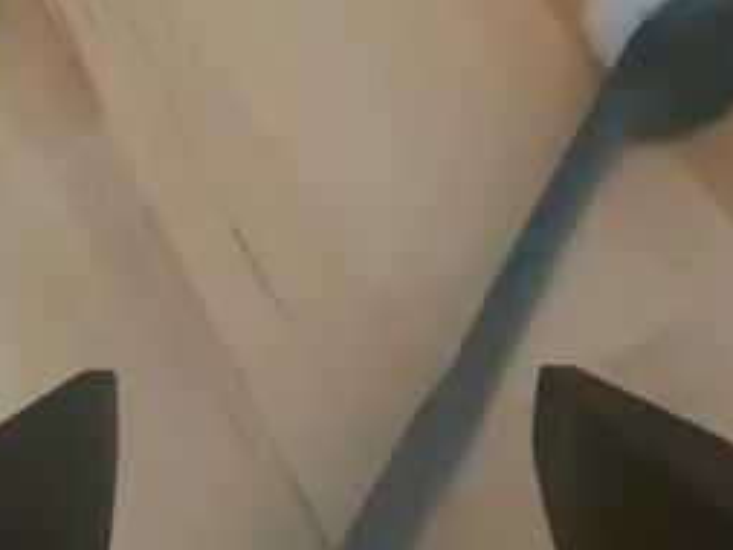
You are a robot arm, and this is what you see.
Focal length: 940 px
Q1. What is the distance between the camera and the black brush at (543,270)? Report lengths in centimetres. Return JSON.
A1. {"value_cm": 20.7}

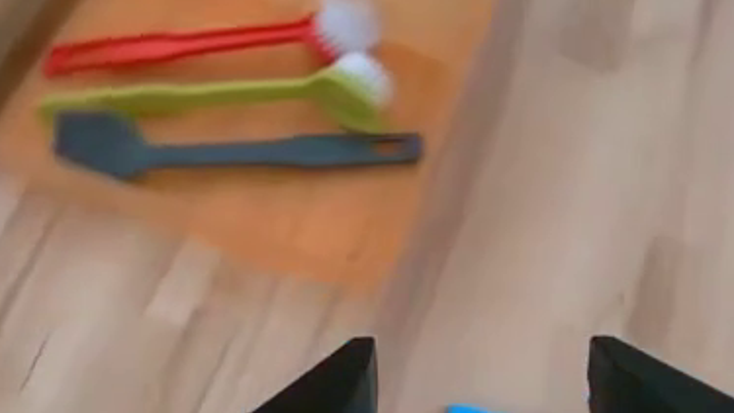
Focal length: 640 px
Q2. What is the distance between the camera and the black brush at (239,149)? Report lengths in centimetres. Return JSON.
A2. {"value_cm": 37.0}

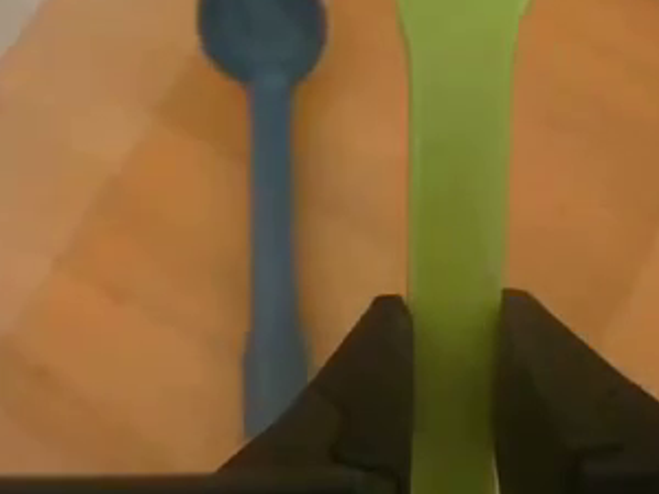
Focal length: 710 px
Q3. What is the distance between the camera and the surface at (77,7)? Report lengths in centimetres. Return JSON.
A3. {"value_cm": 25.0}

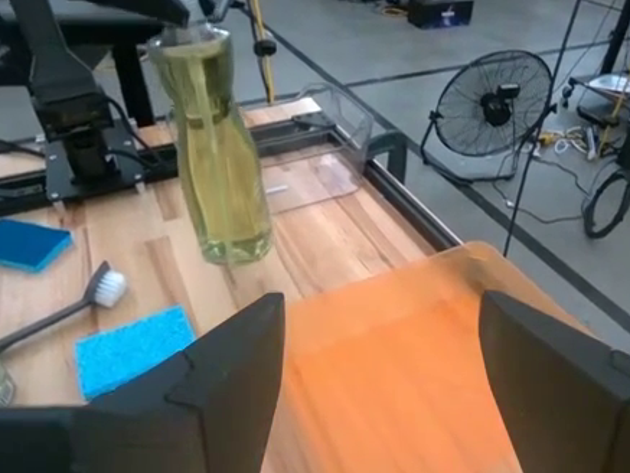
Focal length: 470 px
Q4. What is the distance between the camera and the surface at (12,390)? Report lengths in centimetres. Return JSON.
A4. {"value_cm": 43.4}

